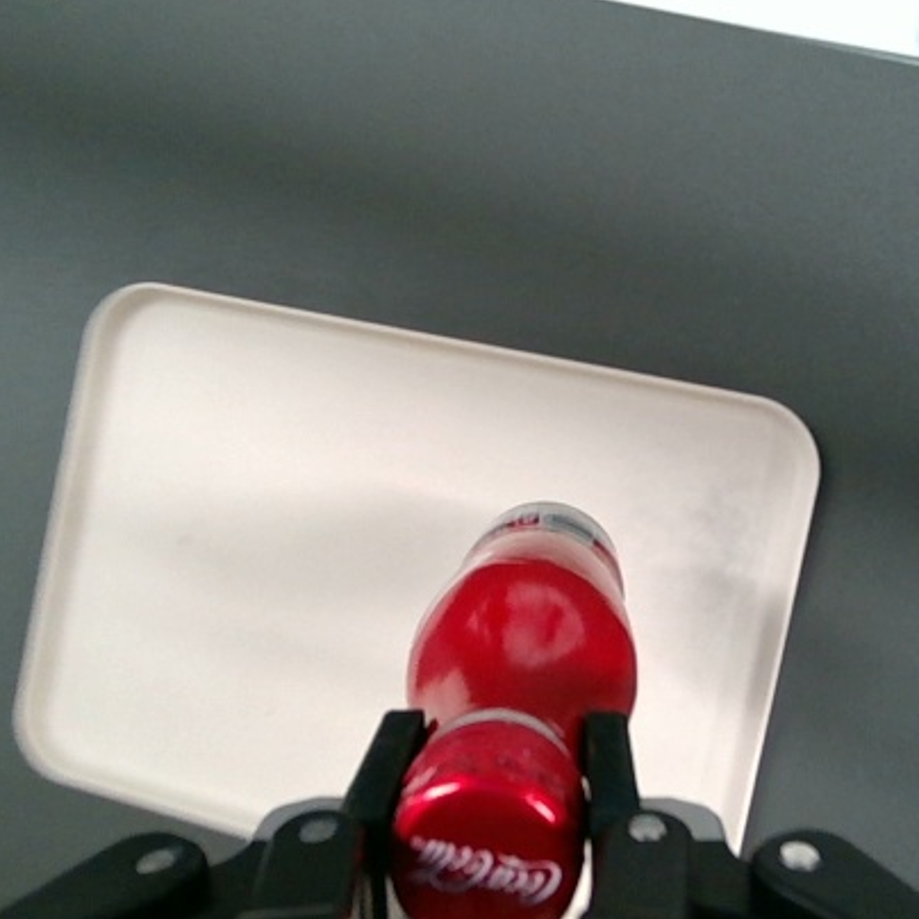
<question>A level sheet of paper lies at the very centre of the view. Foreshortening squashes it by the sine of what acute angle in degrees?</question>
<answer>76</answer>
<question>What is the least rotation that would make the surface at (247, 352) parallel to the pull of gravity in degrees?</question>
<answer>90</answer>
